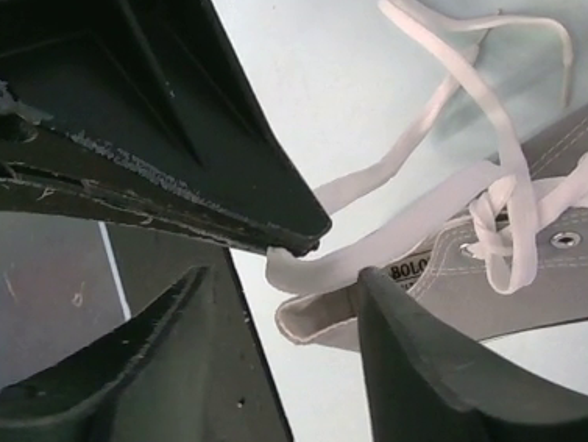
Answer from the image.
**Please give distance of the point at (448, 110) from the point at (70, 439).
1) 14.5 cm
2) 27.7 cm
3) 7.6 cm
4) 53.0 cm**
2

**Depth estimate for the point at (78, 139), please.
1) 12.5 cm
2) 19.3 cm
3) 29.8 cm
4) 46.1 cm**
1

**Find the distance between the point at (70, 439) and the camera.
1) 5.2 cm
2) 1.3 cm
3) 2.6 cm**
1

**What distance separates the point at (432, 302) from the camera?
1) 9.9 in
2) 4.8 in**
1

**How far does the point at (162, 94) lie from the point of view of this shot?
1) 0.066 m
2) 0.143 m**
2

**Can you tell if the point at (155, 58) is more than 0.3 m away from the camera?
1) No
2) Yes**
1

